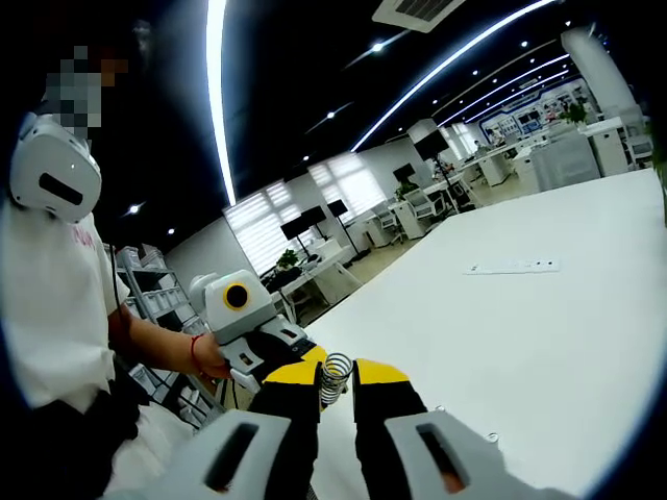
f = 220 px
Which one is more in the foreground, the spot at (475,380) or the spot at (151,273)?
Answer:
the spot at (475,380)
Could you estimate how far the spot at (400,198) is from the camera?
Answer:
4.11 metres
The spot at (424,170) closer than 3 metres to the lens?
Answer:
no
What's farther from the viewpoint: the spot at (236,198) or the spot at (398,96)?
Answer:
the spot at (236,198)
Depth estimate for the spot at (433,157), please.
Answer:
3.16 metres
